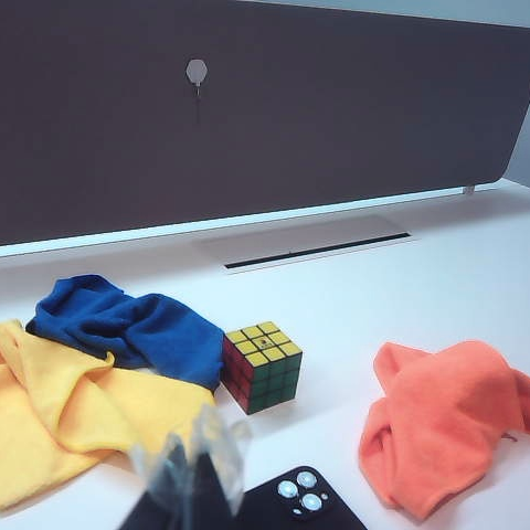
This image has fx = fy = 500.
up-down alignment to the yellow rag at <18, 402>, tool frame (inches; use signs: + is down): 9.9
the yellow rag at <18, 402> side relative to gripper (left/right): left
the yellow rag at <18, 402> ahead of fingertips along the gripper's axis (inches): 10.8
